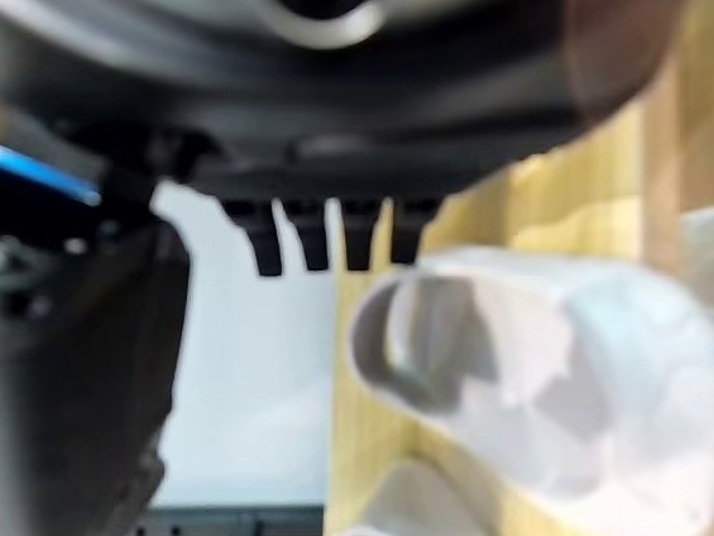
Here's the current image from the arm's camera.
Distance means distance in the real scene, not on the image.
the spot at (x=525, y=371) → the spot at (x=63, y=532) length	0.14 meters
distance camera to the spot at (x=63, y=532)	0.07 meters
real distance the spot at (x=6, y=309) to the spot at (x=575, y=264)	0.14 meters
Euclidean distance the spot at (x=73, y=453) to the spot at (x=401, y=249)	0.10 meters
